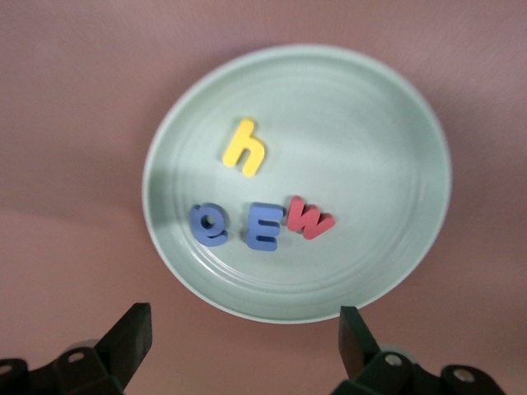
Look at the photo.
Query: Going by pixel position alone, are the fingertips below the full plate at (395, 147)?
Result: Yes
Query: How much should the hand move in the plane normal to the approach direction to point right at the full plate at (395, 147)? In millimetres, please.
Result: Right by 97 mm / up by 93 mm
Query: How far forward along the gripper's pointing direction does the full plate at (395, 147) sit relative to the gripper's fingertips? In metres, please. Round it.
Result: 0.06 m
